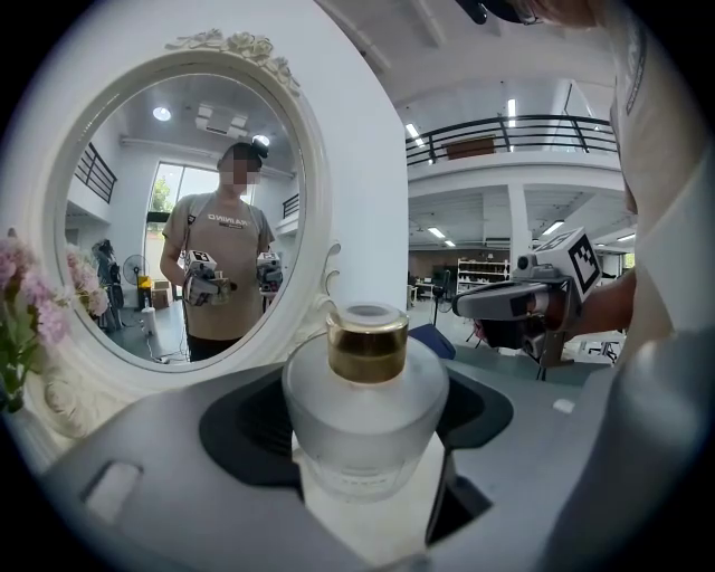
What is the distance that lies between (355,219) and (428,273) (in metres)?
5.11

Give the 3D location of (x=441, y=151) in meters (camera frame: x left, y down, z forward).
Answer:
(-1.430, -2.331, 2.315)

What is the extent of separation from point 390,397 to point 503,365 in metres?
2.69

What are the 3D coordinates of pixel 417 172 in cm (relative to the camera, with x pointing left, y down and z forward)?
(-95.2, -186.4, 241.7)

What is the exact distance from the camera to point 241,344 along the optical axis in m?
0.25

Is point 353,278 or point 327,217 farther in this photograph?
point 353,278

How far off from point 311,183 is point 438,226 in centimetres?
441.8

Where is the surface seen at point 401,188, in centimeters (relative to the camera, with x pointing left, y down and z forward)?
(-21.2, -49.1, 77.6)

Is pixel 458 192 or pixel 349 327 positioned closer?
pixel 349 327

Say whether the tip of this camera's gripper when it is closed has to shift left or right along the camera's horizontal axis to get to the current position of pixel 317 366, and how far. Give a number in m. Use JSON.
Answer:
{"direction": "left", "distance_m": 0.029}

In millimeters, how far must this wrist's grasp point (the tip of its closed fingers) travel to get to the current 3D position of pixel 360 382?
46

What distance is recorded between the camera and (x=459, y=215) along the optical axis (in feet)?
10.61

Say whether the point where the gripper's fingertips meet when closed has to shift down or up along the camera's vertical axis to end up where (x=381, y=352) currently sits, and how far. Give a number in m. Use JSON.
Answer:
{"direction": "up", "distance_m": 0.027}

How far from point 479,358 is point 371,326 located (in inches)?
111.90

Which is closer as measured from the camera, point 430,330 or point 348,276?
point 348,276

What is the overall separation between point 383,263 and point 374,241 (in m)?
0.10

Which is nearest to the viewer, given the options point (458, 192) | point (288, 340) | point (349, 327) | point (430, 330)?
point (349, 327)

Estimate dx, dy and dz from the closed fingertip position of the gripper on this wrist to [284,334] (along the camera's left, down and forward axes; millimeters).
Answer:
(146, 38, 176)

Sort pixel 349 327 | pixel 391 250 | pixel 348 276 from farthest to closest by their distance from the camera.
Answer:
pixel 391 250 → pixel 348 276 → pixel 349 327

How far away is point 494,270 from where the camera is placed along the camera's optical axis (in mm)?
4543

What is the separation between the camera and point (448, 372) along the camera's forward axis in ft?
0.26

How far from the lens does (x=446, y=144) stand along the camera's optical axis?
2233 mm

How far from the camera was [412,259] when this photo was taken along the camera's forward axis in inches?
201.45

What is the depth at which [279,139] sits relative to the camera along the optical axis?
0.26 metres

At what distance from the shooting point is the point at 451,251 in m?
4.98

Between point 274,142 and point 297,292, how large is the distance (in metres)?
0.31

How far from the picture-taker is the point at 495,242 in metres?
4.11
